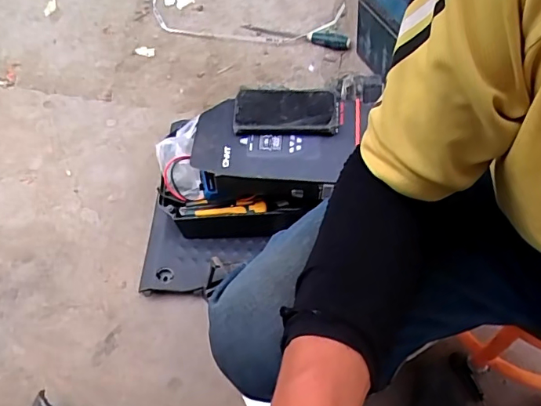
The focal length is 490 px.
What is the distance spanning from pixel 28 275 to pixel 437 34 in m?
0.861

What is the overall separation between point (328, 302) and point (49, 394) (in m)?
0.667

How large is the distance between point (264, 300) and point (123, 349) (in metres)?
0.541

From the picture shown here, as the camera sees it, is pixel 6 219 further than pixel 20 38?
No

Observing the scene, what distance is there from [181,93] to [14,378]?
658 mm

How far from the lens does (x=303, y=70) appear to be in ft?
3.705

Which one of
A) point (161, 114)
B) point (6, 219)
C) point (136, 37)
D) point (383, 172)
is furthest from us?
point (136, 37)

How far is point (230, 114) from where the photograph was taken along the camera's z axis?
807 millimetres

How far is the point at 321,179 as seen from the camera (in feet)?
2.504

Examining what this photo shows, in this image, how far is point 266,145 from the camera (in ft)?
2.595

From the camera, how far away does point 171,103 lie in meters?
1.109

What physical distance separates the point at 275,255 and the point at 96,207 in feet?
2.117

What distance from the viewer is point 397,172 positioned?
0.352 meters

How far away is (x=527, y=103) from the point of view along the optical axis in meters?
0.292

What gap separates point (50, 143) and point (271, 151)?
1.737 ft

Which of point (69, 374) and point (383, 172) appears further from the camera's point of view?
point (69, 374)

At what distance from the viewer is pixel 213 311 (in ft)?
1.374

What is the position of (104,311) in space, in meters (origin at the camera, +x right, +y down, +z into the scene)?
(-0.291, 0.191, 0.867)

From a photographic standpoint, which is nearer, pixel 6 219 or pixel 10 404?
pixel 10 404

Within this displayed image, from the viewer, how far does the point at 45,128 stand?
104.9 cm

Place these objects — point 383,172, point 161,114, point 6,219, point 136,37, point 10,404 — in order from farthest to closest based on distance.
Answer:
point 136,37
point 161,114
point 6,219
point 10,404
point 383,172

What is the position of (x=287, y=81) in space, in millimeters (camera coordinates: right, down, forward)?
(38, -275, 1113)

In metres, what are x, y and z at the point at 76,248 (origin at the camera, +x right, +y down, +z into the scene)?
(-0.367, 0.087, 0.933)
